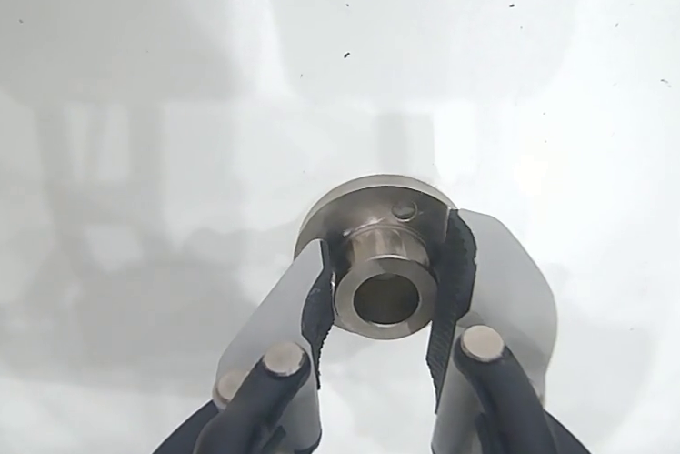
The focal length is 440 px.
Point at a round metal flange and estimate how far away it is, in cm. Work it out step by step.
Position in the image: (380, 228)
Endpoints: (354, 332), (383, 175)
Apparent span = √((383 − 354)² + (332 − 175)²) = 160 px
Actual span ≈ 4.4 cm
Distance from the camera = focal length × actual span / apparent span = 440 × 4.4 / 160 = 12.1 cm
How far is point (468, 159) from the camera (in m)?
0.12
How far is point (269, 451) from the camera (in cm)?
7.6
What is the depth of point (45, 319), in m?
0.15
